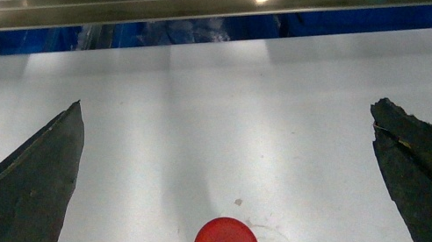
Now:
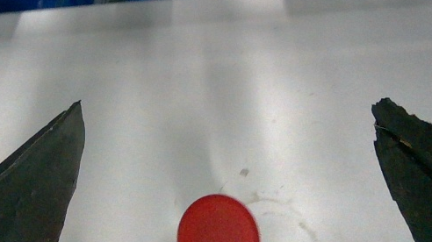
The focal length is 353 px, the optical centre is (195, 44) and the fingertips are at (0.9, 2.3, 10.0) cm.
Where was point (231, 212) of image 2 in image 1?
[237, 232]
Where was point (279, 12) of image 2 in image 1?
[263, 60]
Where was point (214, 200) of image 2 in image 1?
[222, 222]
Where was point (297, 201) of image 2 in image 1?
[284, 226]
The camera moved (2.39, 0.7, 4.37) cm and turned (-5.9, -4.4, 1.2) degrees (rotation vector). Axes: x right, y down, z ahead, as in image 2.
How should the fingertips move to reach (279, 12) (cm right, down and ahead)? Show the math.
Same point in image 1: (263, 60)
Lens distortion: small
Corrected for the turn = (263, 60) rotated by (5.9, 4.4, -1.2) degrees = (292, 22)
Parallax in x = 292 - 279 = 13 px
Pixels from centre = 292 - 195 = 97 px
Depth = (focal length · move right - pixels from centre · move ahead) / parallax = (353 · 2.39 - 97 · 4.37) / 13 = (843.67 - 423.89) / 13 = 419.78 / 13 = 32.3 cm
Right of the camera = (x - centre x) · depth / focal length = (279 - 195) · 32.3 / 353 = 7.7 cm
Down from the camera = (y - centre y) · depth / focal length = (12 - 44) · 32.3 / 353 = -2.9 cm
From the fingertips = (right, down, depth) - fingertips = (7.7, -2.9, 32.3) - (0.9, 2.3, 10.0) = (6.8, -5.2, 22.3) cm
Between the fingers? no
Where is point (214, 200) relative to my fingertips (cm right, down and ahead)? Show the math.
Same point in image 1: (222, 222)
Lens distortion: small
Corrected for the turn = (222, 222) rotated by (5.9, 4.4, -1.2) degrees = (251, 179)
Parallax in x = 251 - 214 = 37 px
Pixels from centre = 251 - 195 = 56 px
Depth = (focal length · move right - pixels from centre · move ahead) / parallax = (353 · 2.39 - 56 · 4.37) / 37 = (843.67 - 244.72) / 37 = 598.95 / 37 = 16.2 cm
Right of the camera = (x - centre x) · depth / focal length = (214 - 195) · 16.2 / 353 = 0.9 cm
Down from the camera = (y - centre y) · depth / focal length = (200 - 44) · 16.2 / 353 = 7.2 cm
From the fingertips = (right, down, depth) - fingertips = (0.9, 7.2, 16.2) - (0.9, 2.3, 10.0) = (0.0, 4.9, 6.2) cm
Between the fingers? no
